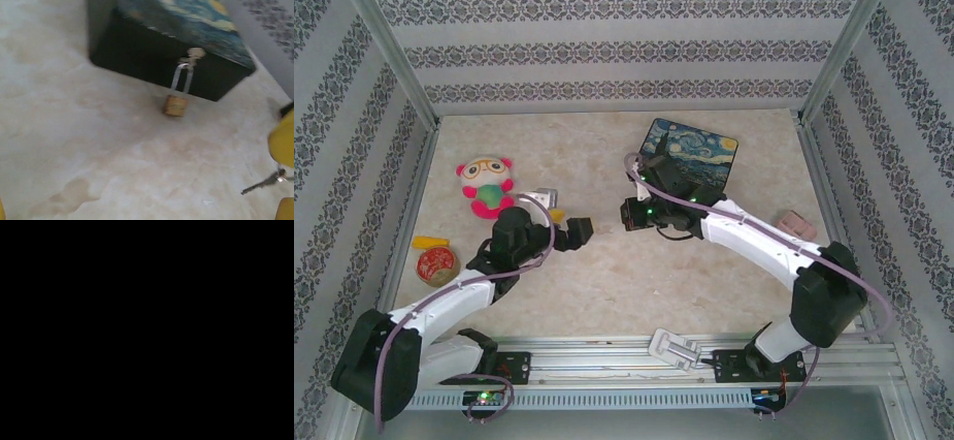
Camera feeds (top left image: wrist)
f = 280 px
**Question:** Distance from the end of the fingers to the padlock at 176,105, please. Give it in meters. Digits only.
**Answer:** 0.286

